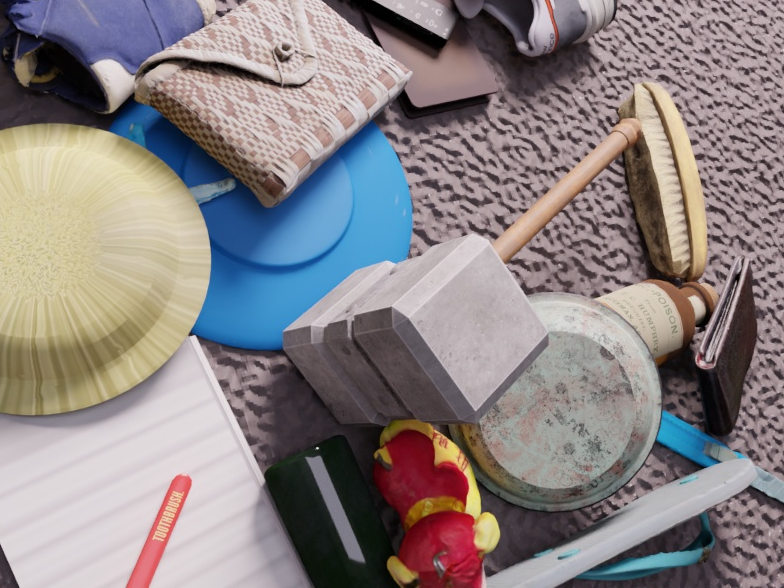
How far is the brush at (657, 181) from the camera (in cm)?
81.0
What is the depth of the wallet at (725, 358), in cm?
76.0
